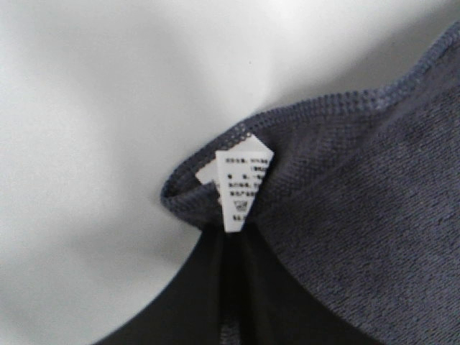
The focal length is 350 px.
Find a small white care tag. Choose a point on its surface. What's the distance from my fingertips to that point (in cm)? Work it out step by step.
Where the fingertips would meet: at (228, 250), depth ≈ 12.1 cm
Small white care tag: at (241, 187), depth ≈ 11.4 cm
Ahead = object depth - fingertip depth = 11.4 - 12.1 = -0.7 cm
Right of the fingertips ≈ 0.4 cm
Down from the fingertips ≈ -2.2 cm
Total distance = √(ahead² + right² + down²) = √((-0.7)² + 0.4² + (-2.2)²) = 2.3 cm
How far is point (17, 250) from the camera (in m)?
0.11
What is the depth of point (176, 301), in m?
0.07
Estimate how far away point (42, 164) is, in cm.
11.1
